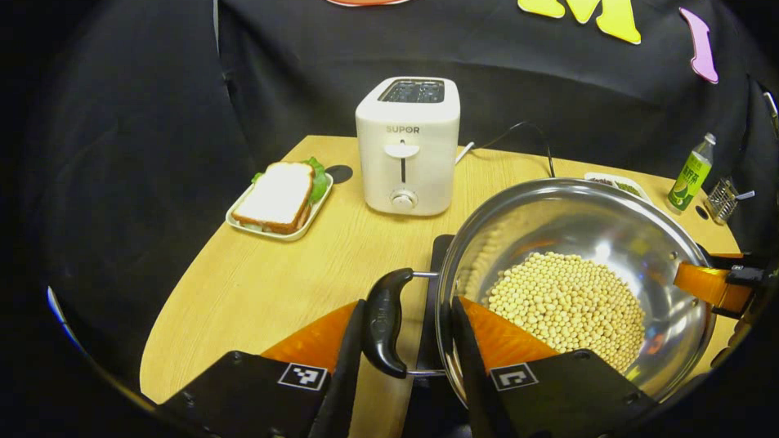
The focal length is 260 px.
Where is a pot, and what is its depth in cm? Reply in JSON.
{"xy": [566, 216], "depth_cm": 22.8}
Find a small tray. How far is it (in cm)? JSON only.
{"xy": [252, 230], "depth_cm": 37.5}
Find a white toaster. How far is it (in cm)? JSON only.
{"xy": [409, 109], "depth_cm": 29.4}
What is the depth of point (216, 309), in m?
0.259
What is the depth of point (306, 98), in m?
0.578
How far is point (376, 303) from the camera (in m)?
0.135
